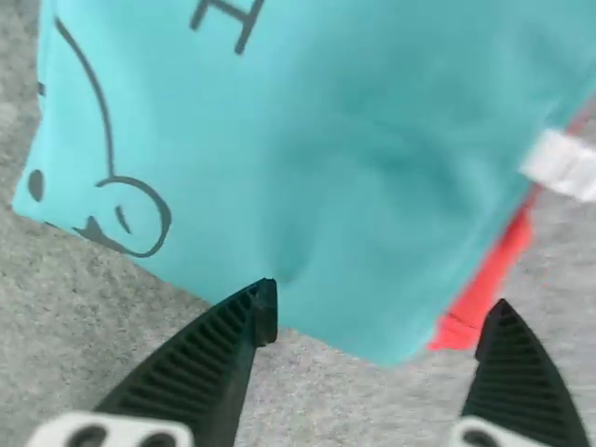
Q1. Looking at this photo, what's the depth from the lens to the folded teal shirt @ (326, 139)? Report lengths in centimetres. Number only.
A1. 14.2

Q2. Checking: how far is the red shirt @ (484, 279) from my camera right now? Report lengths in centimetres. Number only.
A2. 14.9

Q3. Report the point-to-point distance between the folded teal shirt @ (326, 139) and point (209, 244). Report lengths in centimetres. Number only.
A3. 6.0

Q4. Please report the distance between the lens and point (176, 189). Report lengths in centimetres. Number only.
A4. 15.5

